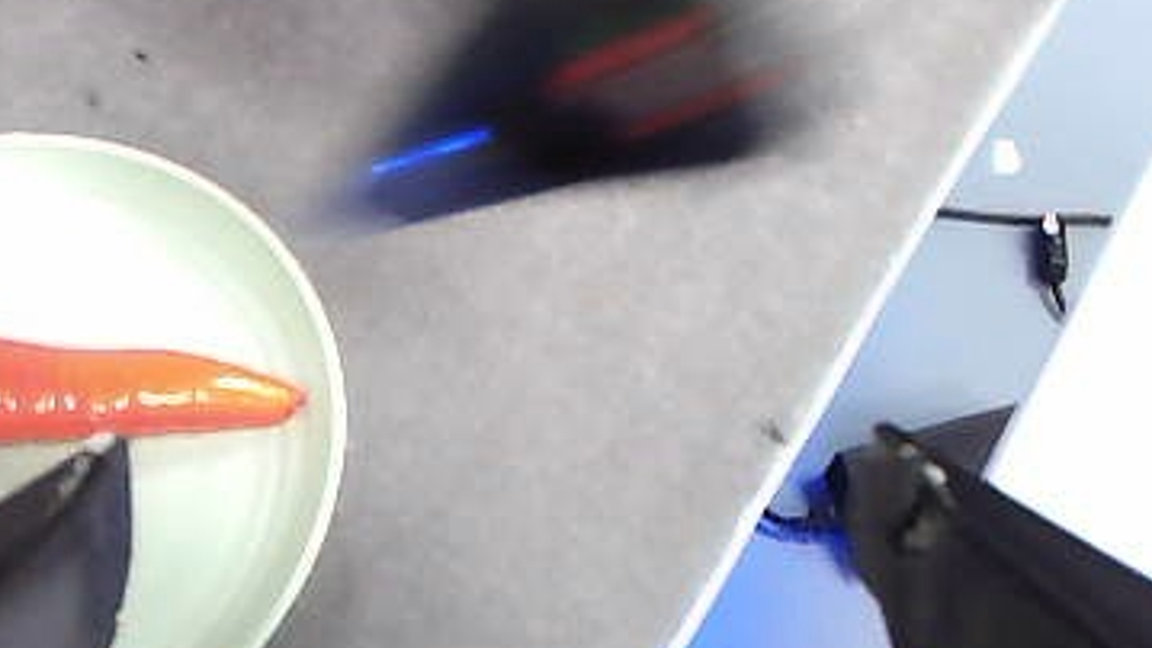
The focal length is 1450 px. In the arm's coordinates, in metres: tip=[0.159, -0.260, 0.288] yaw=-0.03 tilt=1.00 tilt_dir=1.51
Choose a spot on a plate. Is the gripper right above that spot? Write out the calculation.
Plate: at (190, 219)
Going straight down, the gripper lands: below the picture
Gap right in the picture ≈ -0.081 m
Gap up in the picture ≈ 0.197 m
Picture right, in the arm's axes = (cos(yaw), sin(yaw)) = (cos(-0.03), sin(-0.03)) = (1.000, -0.030)
Picture up, in the arm's axes = (-sin(yaw), cos(yaw)) = (0.030, 1.000)
Move = gap right × picture right + gap up × picture up = -0.081 × (1.000, -0.030) + 0.197 × (0.030, 1.000) = (-0.075, 0.199) m
Goal = tip + move = (0.159, -0.260) + (-0.075, 0.199) = (0.084, -0.061) m
Distance to move = √((-0.075)² + 0.199²) = 0.213 m
Lined up (within 0.02 m)? 0.213 ≥ 0.02, so no
